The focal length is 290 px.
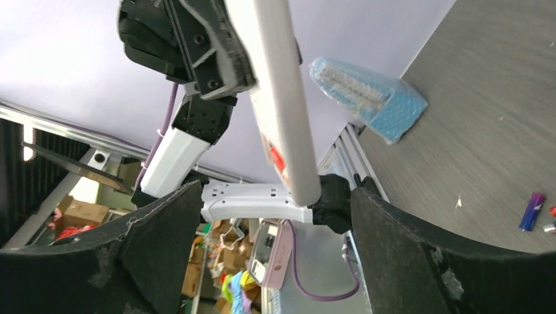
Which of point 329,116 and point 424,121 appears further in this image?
point 329,116

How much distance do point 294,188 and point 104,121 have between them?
761 millimetres

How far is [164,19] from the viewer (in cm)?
25.7

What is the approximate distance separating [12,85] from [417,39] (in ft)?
3.080

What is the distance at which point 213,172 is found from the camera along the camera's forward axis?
83.6 cm

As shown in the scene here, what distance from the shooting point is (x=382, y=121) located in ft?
1.777

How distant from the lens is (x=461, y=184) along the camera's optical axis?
40.9 cm

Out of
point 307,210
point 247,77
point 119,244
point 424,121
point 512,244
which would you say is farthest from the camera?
point 424,121

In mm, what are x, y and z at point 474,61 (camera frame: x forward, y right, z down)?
(459, 315, -153)

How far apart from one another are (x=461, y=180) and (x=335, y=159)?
0.386 meters

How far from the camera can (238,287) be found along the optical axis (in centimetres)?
269.8

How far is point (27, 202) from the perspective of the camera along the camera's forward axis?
11.546ft

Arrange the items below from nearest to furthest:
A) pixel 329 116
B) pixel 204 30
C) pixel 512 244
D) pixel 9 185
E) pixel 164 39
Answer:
pixel 204 30 → pixel 164 39 → pixel 512 244 → pixel 329 116 → pixel 9 185

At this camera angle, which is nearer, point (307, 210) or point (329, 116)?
point (307, 210)

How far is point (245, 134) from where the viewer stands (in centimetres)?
78.1

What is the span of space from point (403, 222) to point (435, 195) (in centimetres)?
40.7

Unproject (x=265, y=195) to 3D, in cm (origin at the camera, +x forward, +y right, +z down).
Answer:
(49.2, -2.2, 6.5)

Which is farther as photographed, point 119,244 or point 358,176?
point 358,176

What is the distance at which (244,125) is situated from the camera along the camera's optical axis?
764 millimetres

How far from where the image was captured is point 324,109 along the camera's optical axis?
2.487 ft

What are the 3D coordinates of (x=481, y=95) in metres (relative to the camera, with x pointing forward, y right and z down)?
(0.426, 0.304, -0.092)

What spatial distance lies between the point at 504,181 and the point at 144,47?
0.439 m

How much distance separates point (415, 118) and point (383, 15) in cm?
25.5
